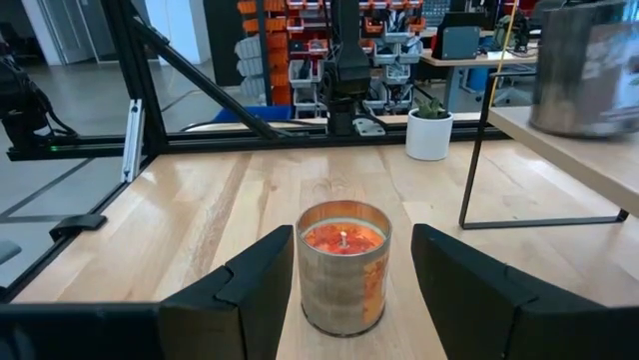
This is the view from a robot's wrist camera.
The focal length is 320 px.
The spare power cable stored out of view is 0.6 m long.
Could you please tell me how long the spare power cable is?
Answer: The spare power cable is 0.6 m long.
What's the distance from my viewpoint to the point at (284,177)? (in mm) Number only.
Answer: 520
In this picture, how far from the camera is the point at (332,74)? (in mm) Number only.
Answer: 553
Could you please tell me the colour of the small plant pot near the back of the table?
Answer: White.
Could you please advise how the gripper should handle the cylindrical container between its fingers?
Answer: Grip gently and keep it upright.
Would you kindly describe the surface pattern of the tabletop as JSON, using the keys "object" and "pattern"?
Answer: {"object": "tabletop", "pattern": "wood grain"}
